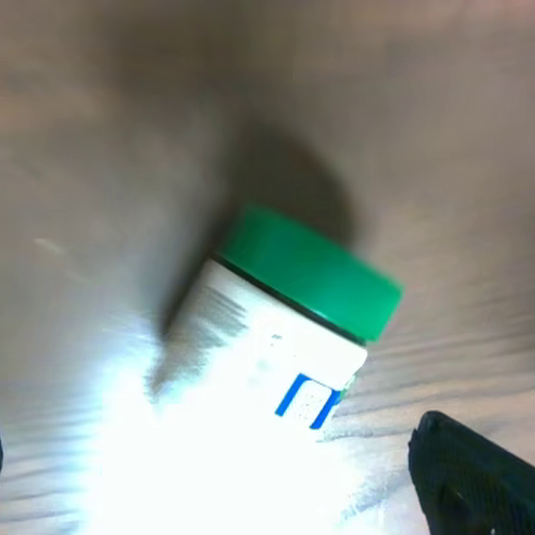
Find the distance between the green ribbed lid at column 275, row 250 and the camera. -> 6.7 inches
